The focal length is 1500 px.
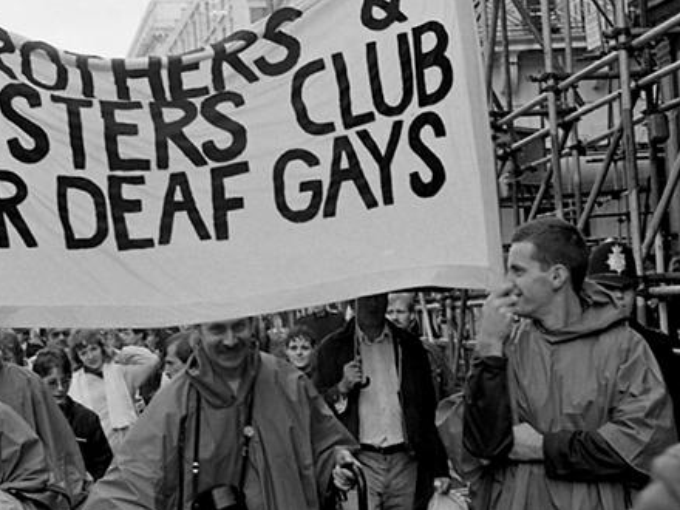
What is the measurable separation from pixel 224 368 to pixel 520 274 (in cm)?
99

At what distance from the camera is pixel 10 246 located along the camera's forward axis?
15.8 feet

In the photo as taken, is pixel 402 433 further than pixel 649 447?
Yes

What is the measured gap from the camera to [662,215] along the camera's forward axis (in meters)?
8.30

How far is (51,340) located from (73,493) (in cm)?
1338

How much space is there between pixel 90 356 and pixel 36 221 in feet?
20.6

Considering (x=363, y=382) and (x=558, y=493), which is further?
(x=363, y=382)

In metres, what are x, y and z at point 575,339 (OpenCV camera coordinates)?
(0.73, 0.26, 4.71)

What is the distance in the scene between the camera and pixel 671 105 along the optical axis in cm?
937

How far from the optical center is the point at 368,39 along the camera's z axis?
5069 mm

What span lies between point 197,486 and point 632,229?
456 centimetres

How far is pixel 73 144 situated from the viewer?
16.5ft

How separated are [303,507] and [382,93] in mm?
1399

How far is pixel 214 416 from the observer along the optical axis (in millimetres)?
4748

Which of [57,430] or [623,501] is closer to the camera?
[623,501]

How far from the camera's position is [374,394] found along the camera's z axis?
24.2 ft

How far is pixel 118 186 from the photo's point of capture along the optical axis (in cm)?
501

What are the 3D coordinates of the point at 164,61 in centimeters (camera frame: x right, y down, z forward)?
(-60, -66, 512)

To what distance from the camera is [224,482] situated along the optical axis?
4.68 m

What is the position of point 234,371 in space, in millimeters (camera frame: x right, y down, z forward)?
(-343, 378, 4828)

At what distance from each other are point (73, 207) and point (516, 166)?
29.6ft
